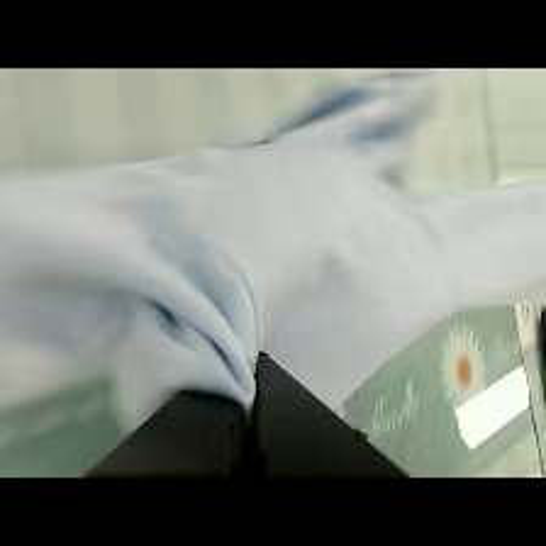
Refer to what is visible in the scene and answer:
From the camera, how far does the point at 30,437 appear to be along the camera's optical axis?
382 millimetres

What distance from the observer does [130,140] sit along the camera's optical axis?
1.488ft

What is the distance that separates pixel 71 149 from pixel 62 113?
2.6 centimetres

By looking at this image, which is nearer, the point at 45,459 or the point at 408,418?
the point at 45,459

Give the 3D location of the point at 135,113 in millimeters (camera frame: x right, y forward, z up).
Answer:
(-93, 454, 131)

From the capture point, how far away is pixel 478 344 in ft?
2.583

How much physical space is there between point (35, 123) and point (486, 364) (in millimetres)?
647

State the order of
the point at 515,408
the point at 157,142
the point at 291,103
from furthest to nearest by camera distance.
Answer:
the point at 515,408, the point at 291,103, the point at 157,142

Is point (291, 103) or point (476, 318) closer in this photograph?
point (291, 103)

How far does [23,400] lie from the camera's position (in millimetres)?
378

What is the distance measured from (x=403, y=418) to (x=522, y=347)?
311 mm

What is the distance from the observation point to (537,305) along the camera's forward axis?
916mm

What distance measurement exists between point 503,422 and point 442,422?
151 millimetres

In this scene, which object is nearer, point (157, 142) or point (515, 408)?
point (157, 142)

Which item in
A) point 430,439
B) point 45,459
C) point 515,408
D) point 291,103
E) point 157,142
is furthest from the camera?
point 515,408

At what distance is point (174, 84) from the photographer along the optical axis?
47.9cm

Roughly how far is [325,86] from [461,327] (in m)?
0.363

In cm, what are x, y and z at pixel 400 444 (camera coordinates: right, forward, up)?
(16.7, 66.9, -18.6)

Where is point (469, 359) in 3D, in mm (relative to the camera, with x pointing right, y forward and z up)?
(281, 768, -101)

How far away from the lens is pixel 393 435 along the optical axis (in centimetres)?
66.2

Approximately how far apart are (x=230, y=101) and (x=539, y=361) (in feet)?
2.168

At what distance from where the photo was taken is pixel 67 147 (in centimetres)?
41.9

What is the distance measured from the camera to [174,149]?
1.570ft
